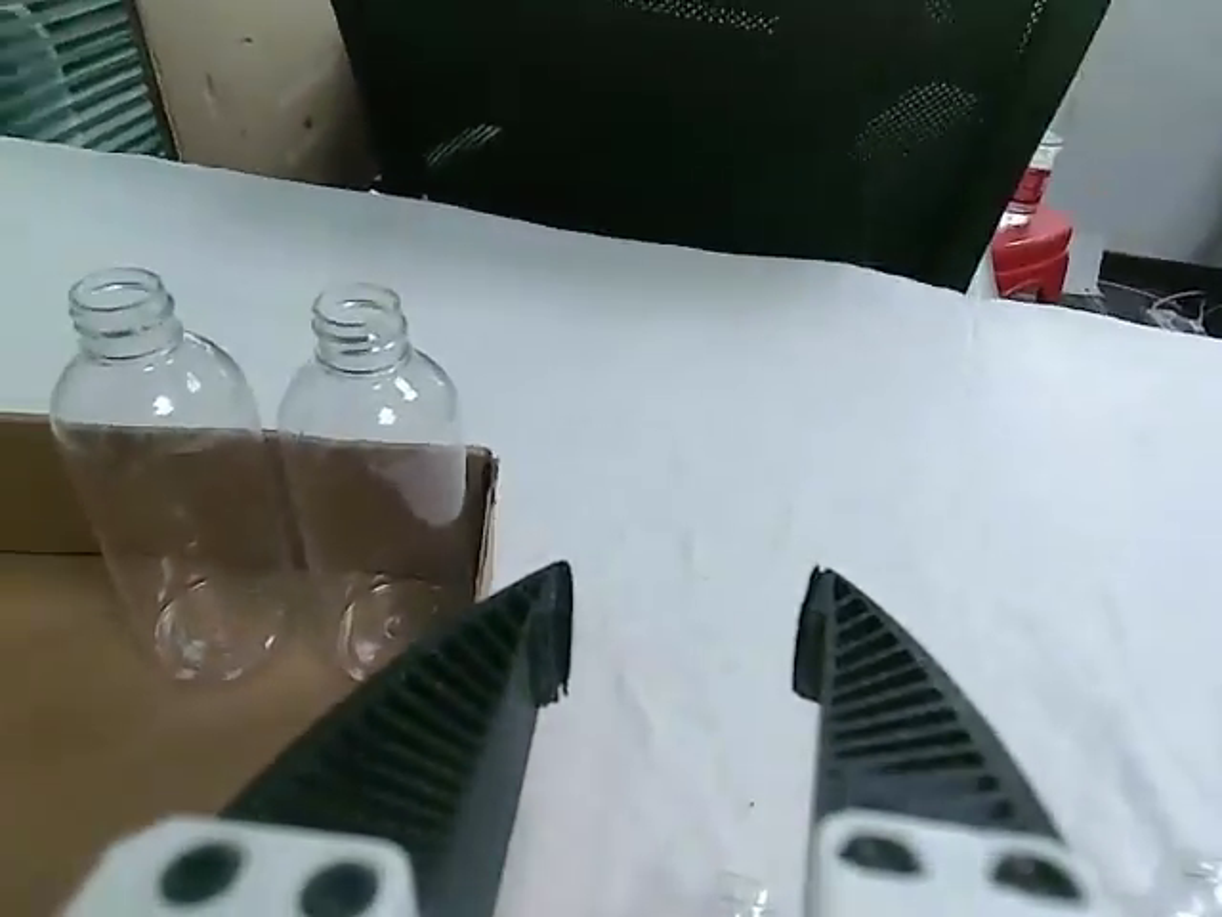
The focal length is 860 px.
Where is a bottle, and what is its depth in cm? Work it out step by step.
Pixel: (155, 419)
Edge pixels: (85, 508), (262, 436)
Apparent span = sqrt((262 - 85)^2 + (508 - 436)^2) = 191 px
Actual span: about 4.2 cm
Distance = focal length * actual span / apparent span = 860 * 4.2 / 191 = 18.9 cm
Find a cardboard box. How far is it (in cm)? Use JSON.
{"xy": [111, 746], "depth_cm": 21.7}
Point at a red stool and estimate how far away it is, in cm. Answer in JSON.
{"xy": [1033, 249], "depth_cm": 123.7}
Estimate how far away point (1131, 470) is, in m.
0.337
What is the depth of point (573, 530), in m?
0.289
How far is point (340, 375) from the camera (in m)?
0.185
